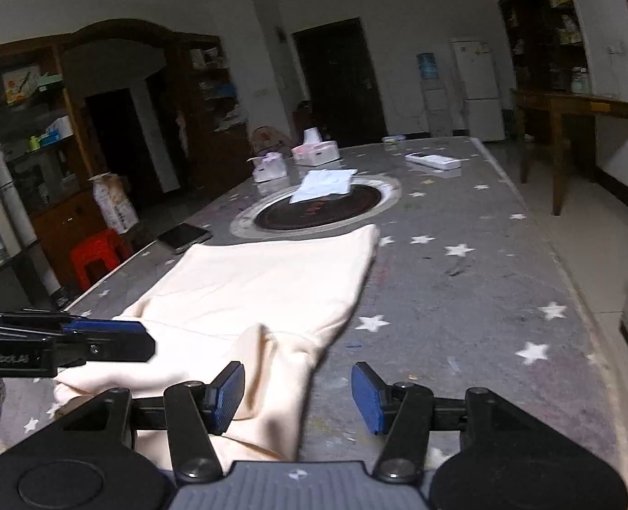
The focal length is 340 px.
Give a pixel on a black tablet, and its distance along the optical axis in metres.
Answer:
(184, 237), 0.601 metres

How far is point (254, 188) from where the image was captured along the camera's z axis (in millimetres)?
870

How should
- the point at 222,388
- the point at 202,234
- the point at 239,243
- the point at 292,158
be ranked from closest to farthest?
the point at 222,388
the point at 239,243
the point at 202,234
the point at 292,158

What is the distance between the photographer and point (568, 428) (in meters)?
0.14

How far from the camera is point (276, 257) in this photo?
416mm

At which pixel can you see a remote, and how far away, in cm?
(432, 161), 67.8 cm

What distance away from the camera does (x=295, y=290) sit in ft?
1.10

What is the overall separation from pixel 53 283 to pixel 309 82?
4.32 metres

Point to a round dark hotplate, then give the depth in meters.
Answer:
[320, 204], 0.617 meters

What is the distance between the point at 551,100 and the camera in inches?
58.52

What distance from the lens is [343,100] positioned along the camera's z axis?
4.63 metres

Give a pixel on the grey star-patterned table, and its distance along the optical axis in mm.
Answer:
(457, 318), 253 mm

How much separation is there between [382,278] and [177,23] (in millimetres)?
4149

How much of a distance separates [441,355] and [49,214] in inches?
93.03

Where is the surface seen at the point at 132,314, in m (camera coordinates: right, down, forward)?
(-0.217, 0.068, 0.361)

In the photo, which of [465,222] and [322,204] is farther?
[322,204]

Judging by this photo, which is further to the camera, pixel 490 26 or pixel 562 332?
pixel 490 26

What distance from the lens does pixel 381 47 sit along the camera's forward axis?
4130mm

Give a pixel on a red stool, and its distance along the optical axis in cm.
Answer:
(102, 254), 181.0 cm

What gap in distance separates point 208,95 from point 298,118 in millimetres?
1307

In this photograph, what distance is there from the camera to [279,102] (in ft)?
13.48

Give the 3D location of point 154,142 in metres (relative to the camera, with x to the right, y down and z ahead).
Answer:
(-2.387, -1.759, 4.557)
